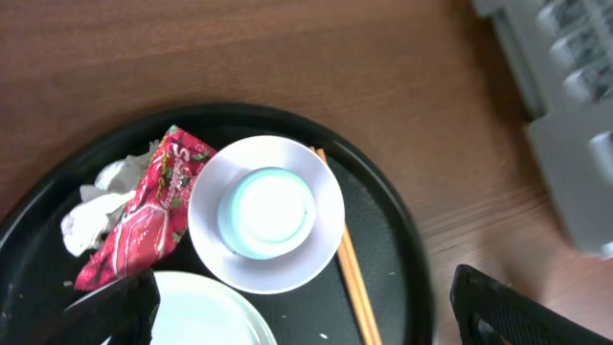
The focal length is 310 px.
Question: If the gripper moves 100 millimeters in the direction it points, is it still short of the red wrapper at (146, 235), or not?
Answer: yep

Question: Along the gripper's forward direction, how far do the fingertips have left to the light-blue cup at (266, 206) (mm)? Number only.
Answer: 97

Question: Sideways distance, fingertips to the light-blue cup at (266, 206) (mm)? Number only. Use signs: + is right.
Answer: -25

Question: How far is the red wrapper at (146, 235) laterally from where the fingertips are (mm)? Number only. Positive means right.
Answer: -126

